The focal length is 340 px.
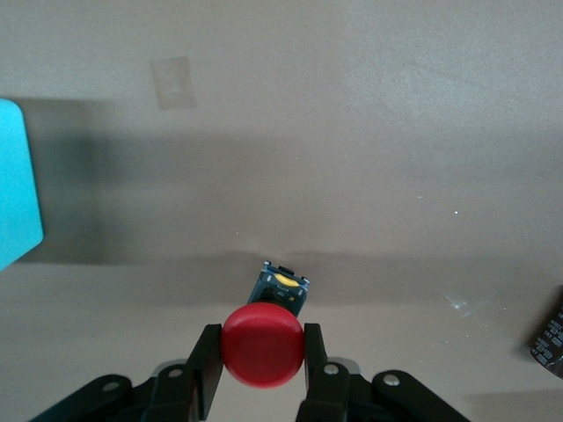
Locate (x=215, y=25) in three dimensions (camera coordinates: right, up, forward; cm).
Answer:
(-4.0, 11.1, 19.8)

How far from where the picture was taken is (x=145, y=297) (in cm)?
24.4

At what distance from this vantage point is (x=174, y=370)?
11.7 cm

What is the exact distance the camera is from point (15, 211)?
201 millimetres

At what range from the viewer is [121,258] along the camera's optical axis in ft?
0.775

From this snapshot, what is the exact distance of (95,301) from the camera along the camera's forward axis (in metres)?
0.245

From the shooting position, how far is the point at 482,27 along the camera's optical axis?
0.199 meters

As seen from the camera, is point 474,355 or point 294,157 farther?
point 474,355

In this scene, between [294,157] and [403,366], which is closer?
[294,157]

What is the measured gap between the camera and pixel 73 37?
0.655ft

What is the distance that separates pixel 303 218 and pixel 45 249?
0.180 metres

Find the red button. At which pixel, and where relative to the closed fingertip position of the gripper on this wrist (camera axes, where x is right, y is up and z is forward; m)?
(264, 345), offset (0.002, 0.006, -0.018)

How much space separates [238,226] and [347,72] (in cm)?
11.9

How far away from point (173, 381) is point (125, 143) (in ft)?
0.520

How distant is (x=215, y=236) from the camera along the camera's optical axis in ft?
0.762

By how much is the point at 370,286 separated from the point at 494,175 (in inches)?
4.35

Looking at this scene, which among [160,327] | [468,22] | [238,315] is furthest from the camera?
[160,327]

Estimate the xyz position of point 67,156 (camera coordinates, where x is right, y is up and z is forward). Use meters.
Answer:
(-0.140, 0.037, 0.218)
